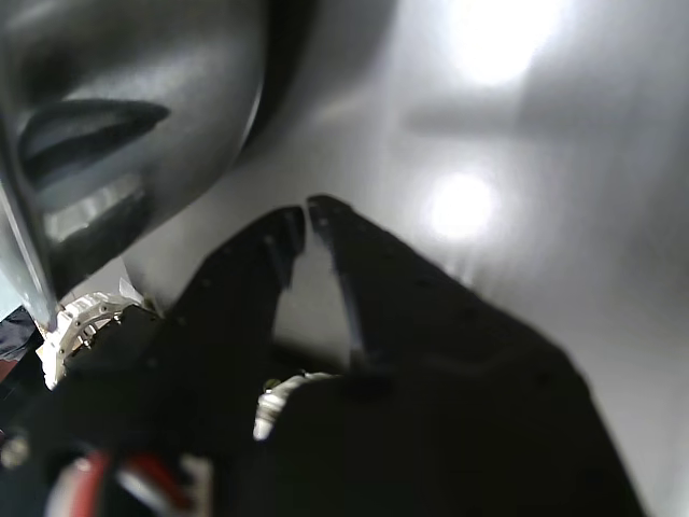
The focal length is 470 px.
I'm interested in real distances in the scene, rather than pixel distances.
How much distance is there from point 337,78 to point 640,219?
0.102 meters

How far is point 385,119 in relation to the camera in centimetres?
13.9

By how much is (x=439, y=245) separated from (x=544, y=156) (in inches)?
2.02

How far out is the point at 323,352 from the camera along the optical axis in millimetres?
230

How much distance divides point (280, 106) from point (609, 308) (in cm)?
13.2

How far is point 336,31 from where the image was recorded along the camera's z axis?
0.129 metres

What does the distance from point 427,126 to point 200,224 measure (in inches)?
5.78

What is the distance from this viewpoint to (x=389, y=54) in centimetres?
12.4

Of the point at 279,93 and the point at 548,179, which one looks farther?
the point at 279,93

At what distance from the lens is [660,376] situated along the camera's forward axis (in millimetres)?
119

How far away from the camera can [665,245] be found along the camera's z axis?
100 millimetres

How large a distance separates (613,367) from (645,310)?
0.090 ft

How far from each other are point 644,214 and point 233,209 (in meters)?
0.173

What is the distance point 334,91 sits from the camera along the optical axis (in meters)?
0.143

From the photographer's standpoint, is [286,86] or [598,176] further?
[286,86]

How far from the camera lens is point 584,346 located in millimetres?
135

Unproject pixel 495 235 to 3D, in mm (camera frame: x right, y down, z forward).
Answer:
(50, -8, 137)

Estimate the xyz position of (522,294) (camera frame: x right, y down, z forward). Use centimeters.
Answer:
(6.2, 1.1, 14.2)

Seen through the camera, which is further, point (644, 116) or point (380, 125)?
point (380, 125)

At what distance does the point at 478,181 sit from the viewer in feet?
0.430

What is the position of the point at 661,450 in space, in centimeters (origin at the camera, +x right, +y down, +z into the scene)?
(13.3, 7.7, 13.1)

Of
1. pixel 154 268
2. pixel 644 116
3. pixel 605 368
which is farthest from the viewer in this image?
pixel 154 268

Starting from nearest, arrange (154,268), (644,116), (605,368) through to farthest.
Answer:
(644,116) < (605,368) < (154,268)
